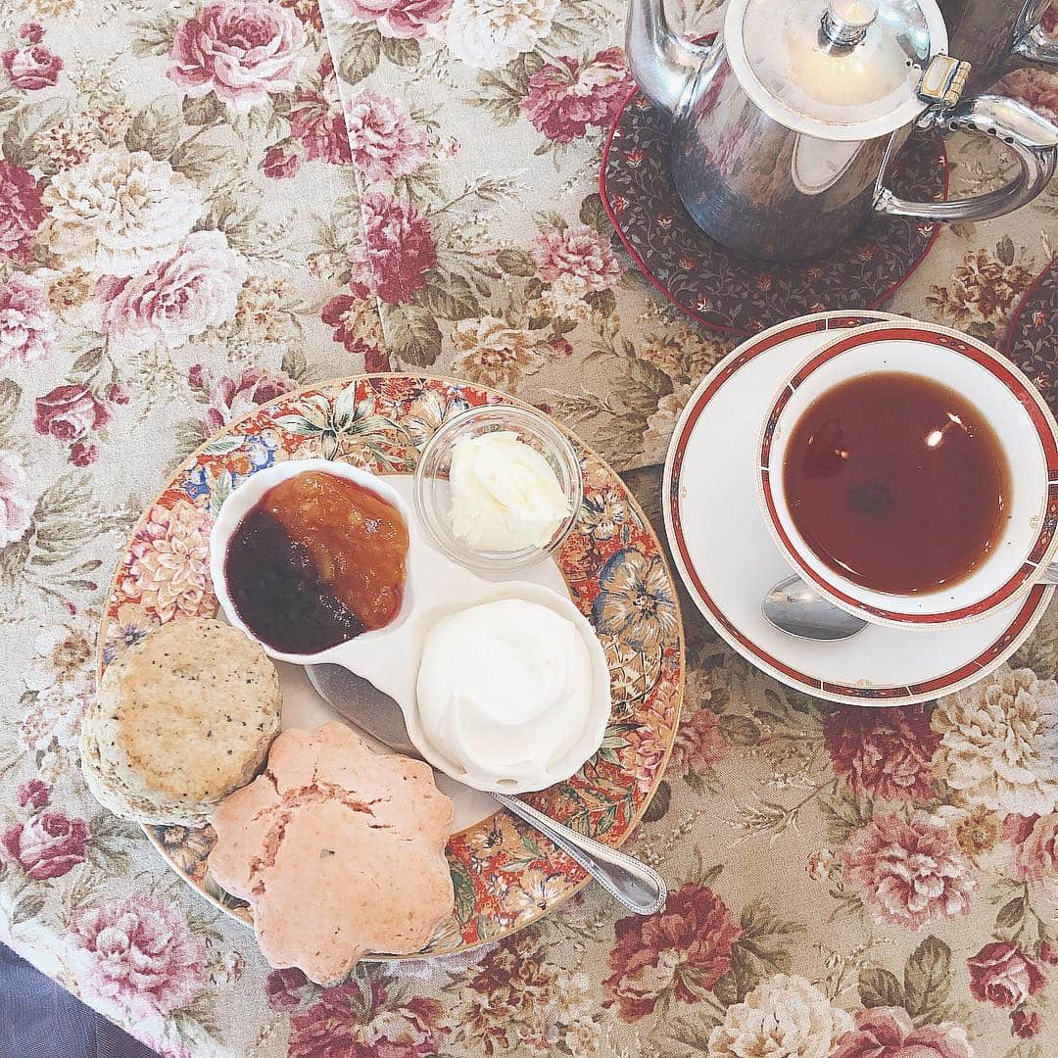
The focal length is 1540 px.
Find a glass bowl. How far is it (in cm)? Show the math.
Position in the image: (439, 480)
Edge pixels: (428, 538), (553, 425)
Size in pixels = √((553 - 428)² + (538 - 425)²) = 169 px
Physical size ≈ 6.2 cm
Distance from the camera = focal length · physical size / size in pixels = 1540 · 6.2 / 169 = 56.5 cm
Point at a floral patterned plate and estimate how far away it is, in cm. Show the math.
Position in the image: (585, 565)
Edge pixels: (200, 451), (652, 793)
Size in pixels = √((652 - 200)² + (793 - 451)²) = 567 px
Physical size ≈ 20.9 cm
Distance from the camera = focal length · physical size / size in pixels = 1540 · 20.9 / 567 = 56.8 cm
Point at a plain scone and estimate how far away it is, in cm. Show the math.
Position in the image: (335, 853)
Edge pixels: (289, 730), (375, 950)
Size in pixels = √((375 - 289)² + (950 - 730)²) = 236 px
Physical size ≈ 8.0 cm
Distance from the camera = focal length · physical size / size in pixels = 1540 · 8.0 / 236 = 52.2 cm
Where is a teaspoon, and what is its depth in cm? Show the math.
Position in the image: (577, 845)
Edge pixels: (307, 668), (662, 906)
Size in pixels = √((662 - 307)² + (906 - 668)²) = 427 px
Physical size ≈ 15.5 cm
Distance from the camera = focal length · physical size / size in pixels = 1540 · 15.5 / 427 = 55.9 cm
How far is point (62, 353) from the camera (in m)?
0.60
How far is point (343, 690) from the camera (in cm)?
55.7
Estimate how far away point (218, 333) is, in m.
0.61
